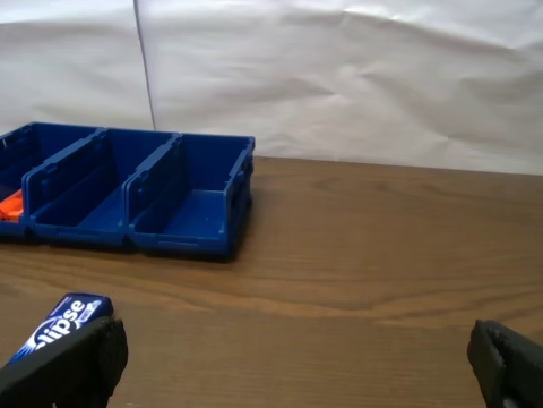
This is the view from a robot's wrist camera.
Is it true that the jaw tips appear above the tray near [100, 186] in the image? No.
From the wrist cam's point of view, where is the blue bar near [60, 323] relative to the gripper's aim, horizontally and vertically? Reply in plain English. 0.181 meters to the left and 0.130 meters down, then it's aligned.
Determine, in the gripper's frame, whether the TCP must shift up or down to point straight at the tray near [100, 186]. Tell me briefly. The gripper should go down.
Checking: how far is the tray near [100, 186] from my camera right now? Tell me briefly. Depth: 0.460 meters.
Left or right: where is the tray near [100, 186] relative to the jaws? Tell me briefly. I'd say left.
